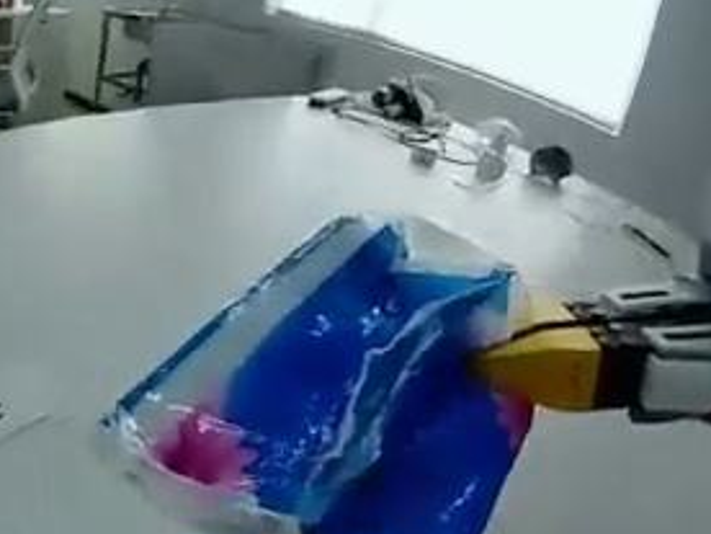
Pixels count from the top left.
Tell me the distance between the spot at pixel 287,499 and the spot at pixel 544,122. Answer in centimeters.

approx. 214.6 cm

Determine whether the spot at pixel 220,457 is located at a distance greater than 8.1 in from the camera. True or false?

false

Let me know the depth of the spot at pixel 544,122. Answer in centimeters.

approx. 202.1 cm

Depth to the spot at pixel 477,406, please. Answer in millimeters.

approx. 179 mm

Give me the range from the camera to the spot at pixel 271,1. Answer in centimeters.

approx. 245.5 cm

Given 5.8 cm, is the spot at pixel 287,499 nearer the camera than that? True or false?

false

